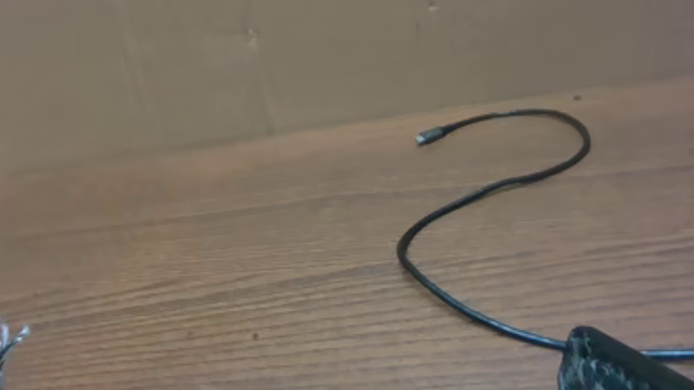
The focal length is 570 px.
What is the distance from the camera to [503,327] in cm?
34.3

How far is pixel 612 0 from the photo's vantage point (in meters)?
0.557

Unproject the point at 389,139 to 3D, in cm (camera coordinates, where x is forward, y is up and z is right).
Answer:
(58.5, 5.7, 4.1)

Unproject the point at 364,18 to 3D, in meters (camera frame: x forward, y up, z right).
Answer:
(0.582, 0.183, 0.017)

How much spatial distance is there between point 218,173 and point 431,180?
0.748ft

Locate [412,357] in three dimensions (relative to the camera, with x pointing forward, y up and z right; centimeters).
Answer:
(33.9, -9.2, 3.6)

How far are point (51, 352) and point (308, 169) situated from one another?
275 mm

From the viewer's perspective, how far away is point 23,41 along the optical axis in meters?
0.621

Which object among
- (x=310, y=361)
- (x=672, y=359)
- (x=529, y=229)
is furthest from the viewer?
(x=529, y=229)

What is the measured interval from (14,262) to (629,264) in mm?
503

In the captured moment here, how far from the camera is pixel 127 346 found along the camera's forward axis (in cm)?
38.7

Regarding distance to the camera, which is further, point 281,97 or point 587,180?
point 281,97

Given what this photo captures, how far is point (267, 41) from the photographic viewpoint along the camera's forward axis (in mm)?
601

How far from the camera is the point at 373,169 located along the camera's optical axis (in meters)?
0.536

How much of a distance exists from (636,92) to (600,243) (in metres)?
0.245

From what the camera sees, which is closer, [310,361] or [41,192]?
[310,361]

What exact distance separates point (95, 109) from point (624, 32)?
583 millimetres

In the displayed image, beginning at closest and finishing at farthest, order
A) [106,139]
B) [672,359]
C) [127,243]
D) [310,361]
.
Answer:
[672,359] → [310,361] → [127,243] → [106,139]

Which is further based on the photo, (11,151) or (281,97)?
(11,151)

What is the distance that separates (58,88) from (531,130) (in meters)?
0.532

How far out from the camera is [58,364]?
383 millimetres

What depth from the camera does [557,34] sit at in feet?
1.891

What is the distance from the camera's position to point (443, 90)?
0.615 metres
